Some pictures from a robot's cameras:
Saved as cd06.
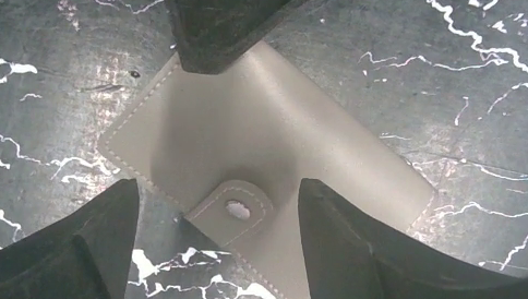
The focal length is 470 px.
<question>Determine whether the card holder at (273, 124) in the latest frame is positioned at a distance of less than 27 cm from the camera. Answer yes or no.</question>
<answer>yes</answer>
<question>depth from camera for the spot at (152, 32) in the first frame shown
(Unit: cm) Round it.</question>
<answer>20 cm</answer>
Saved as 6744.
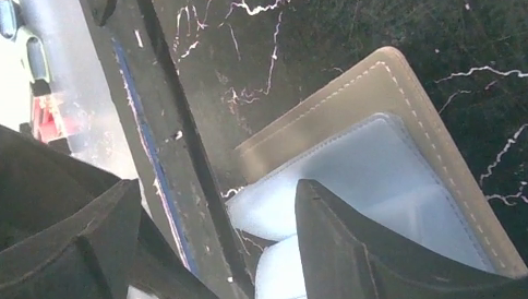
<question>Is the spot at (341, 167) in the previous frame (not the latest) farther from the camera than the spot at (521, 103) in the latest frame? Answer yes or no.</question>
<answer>yes</answer>
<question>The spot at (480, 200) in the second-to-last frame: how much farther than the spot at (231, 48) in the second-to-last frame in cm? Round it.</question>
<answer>8 cm</answer>
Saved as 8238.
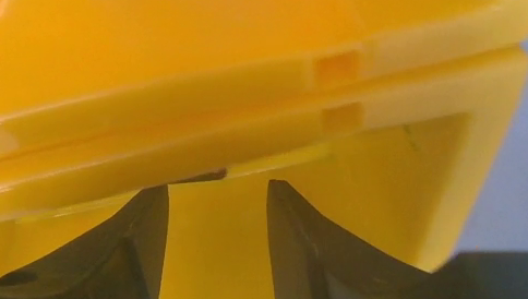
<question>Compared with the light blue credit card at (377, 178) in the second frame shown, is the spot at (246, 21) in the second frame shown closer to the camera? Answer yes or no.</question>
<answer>no</answer>
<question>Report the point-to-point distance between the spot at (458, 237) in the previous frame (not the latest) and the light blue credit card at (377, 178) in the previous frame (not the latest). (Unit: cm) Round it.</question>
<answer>3 cm</answer>
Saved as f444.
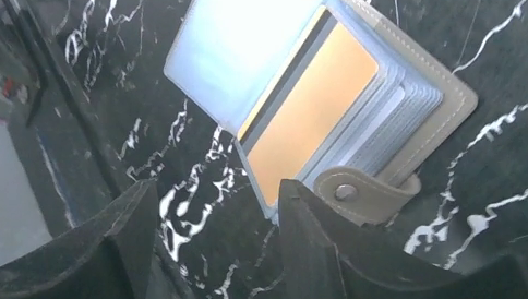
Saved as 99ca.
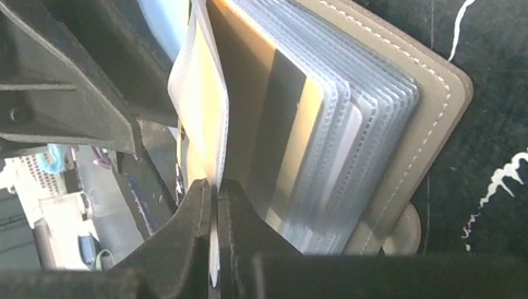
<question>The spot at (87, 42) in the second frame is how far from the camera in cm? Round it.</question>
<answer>44 cm</answer>
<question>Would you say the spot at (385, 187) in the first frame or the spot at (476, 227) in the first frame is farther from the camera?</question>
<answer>the spot at (476, 227) in the first frame</answer>
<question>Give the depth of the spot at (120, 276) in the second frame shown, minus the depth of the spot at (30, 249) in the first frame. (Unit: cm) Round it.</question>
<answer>3 cm</answer>
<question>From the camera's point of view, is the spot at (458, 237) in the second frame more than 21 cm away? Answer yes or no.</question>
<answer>no</answer>
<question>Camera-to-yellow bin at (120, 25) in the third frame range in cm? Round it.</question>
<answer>9 cm</answer>
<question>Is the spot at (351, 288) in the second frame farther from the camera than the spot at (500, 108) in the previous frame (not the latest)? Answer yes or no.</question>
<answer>no</answer>
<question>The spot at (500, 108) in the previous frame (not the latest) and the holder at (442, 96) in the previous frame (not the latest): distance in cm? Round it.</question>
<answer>2 cm</answer>
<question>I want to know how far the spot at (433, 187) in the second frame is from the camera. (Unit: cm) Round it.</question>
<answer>13 cm</answer>
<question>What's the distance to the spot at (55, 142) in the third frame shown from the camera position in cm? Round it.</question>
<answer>8 cm</answer>
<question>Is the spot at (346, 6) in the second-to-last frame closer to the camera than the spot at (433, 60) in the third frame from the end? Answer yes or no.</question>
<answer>no</answer>
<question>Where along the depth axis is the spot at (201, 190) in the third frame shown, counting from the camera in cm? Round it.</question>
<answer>20 cm</answer>
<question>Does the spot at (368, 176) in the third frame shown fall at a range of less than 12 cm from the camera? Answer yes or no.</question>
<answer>no</answer>
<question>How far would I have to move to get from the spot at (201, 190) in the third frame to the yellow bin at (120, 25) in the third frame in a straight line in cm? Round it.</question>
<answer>12 cm</answer>
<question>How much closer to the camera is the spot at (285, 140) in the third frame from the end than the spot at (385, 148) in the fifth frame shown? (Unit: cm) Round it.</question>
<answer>3 cm</answer>
